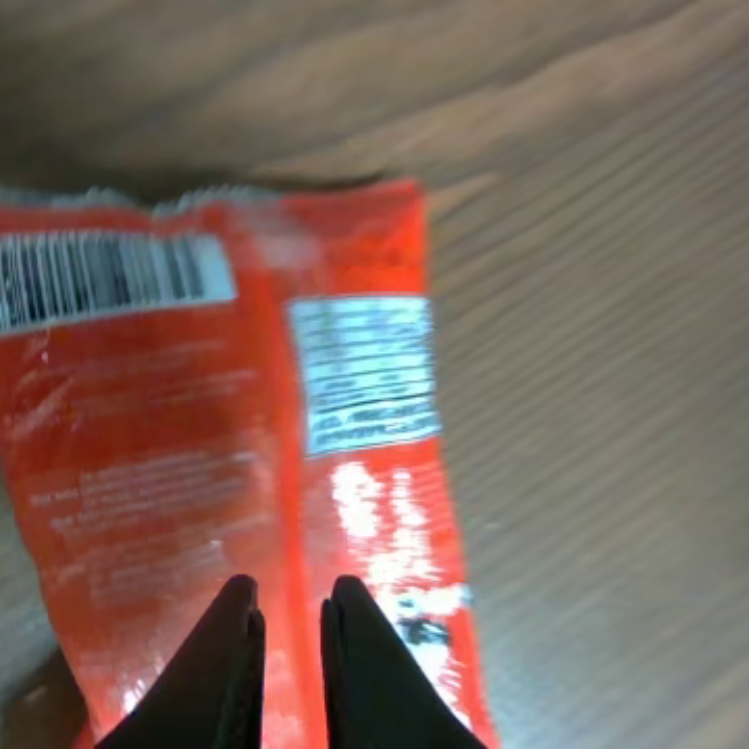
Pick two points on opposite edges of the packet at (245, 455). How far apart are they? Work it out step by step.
True span ~ 8.8 cm
Endpoints: (10, 487), (438, 430)
Span in the image = sqrt((438 - 10)**2 + (487 - 430)**2) = 432 px
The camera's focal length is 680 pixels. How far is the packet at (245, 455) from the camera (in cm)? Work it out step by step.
Distance from the camera = focal length * true span / span in the image = 680 * 8.8 / 432 = 13.9 cm
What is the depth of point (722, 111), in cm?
19.0
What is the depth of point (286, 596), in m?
0.134
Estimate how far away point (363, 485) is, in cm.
14.3
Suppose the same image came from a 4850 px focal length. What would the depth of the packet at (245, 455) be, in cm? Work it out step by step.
Distance from the camera = focal length * true span / span in the image = 4850 * 8.8 / 432 = 98.8 cm
